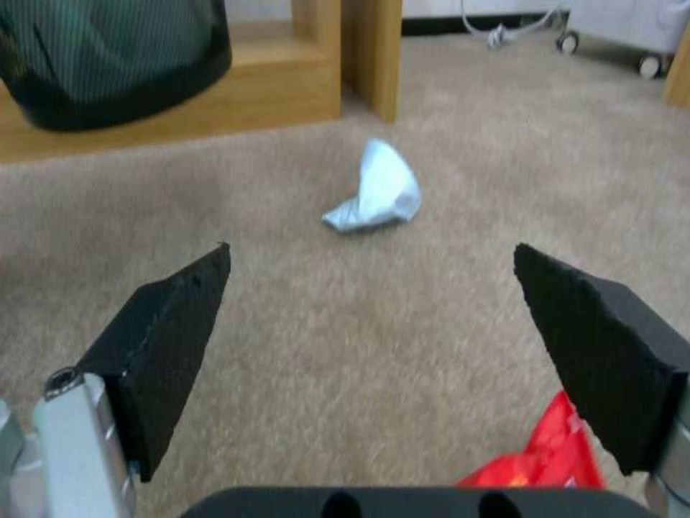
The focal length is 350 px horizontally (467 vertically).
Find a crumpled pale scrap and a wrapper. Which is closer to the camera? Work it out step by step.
Crumpled pale scrap: at (377, 190), depth ≈ 41.0 cm
Wrapper: at (553, 454), depth ≈ 20.0 cm
Compare the depths: 20.0 < 41.0
Closer: wrapper
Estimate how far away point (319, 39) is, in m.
0.70
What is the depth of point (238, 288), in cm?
36.3
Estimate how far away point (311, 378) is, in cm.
29.1
